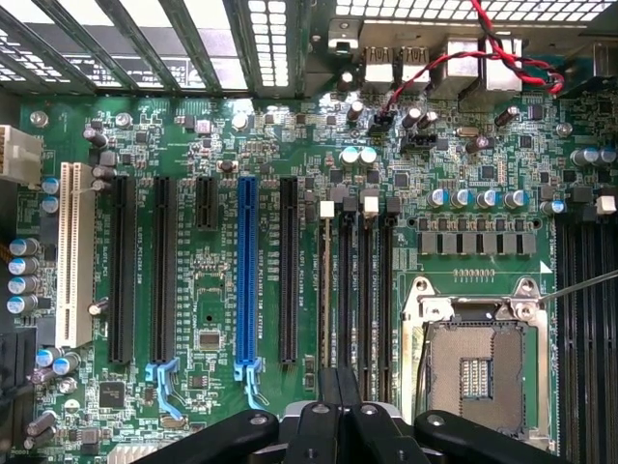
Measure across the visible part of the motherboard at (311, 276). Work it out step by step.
True size ≈ 26.9 cm
Opposite edges: (19, 281), (555, 273)
Size in pixels = √((555 − 19)² + (281 − 273)²) = 536 px
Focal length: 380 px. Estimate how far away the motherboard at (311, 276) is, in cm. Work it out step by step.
Depth = focal length × true size / size in pixels = 380 × 26.9 / 536 = 19.1 cm
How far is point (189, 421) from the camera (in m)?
0.189
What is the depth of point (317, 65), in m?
0.190
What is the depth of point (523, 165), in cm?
20.0
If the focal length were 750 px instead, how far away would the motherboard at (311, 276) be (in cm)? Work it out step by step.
Depth = focal length × true size / size in pixels = 750 × 26.9 / 536 = 37.6 cm
